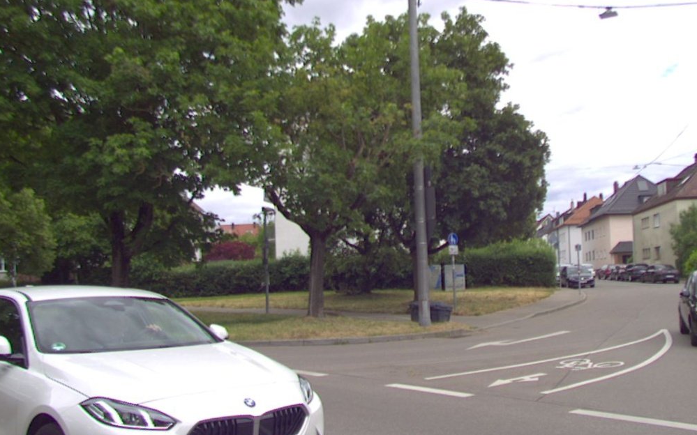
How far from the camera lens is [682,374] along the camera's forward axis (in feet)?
33.2

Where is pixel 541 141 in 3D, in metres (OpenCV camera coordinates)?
(7.24, -2.76, 26.15)

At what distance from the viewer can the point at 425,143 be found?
54.4ft

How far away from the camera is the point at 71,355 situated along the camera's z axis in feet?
20.1

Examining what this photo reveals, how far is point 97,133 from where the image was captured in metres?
21.0

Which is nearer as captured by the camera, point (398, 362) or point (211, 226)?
point (398, 362)

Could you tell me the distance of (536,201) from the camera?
90.9ft

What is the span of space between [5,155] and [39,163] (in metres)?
2.49

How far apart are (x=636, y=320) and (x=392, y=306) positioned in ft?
37.1

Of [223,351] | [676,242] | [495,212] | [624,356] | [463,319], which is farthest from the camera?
[676,242]

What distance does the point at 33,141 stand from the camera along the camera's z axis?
80.4ft

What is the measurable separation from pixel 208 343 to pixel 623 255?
7966 cm

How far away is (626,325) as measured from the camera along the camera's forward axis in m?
19.0

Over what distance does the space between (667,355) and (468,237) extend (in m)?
14.5

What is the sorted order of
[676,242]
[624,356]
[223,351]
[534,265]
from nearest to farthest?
[223,351] → [624,356] → [534,265] → [676,242]

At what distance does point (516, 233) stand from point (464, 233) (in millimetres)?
4282

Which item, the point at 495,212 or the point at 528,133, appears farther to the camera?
the point at 528,133

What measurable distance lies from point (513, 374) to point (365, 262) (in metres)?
22.7

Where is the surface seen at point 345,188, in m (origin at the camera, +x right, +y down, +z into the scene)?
(-0.07, -0.80, 20.03)

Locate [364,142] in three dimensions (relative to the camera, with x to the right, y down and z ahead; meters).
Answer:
(0.52, -2.19, 21.29)

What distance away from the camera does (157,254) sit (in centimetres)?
2131

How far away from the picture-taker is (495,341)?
1621 centimetres

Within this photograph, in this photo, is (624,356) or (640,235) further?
(640,235)
